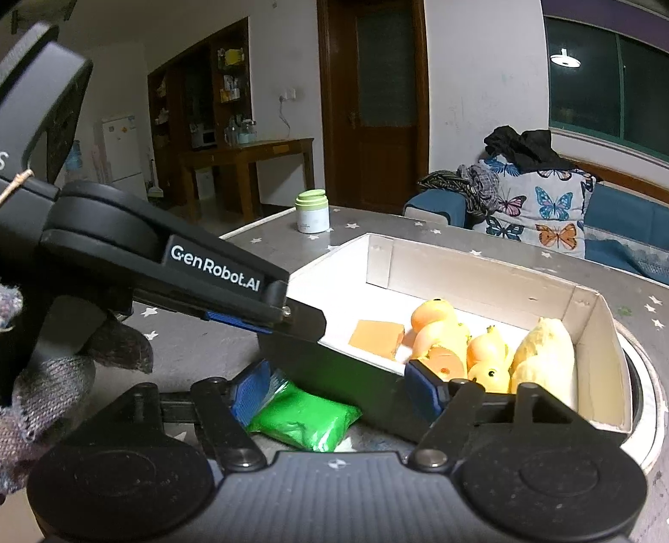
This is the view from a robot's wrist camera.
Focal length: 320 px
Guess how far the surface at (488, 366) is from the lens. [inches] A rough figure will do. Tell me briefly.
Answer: The surface at (488, 366) lies at roughly 8 inches from the camera.
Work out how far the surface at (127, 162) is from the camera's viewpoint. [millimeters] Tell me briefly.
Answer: From where the picture was taken, the surface at (127, 162) is about 3363 millimeters away.
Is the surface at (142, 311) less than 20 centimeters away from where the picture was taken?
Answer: Nope
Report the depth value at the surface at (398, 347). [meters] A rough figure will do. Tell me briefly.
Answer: The surface at (398, 347) has a depth from the camera of 0.27 meters.
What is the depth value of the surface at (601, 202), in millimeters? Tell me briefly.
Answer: The distance from the camera to the surface at (601, 202) is 1311 millimeters.
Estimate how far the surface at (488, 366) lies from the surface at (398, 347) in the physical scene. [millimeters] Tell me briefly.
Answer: Measured point to point, the surface at (398, 347) and the surface at (488, 366) are 85 millimeters apart.
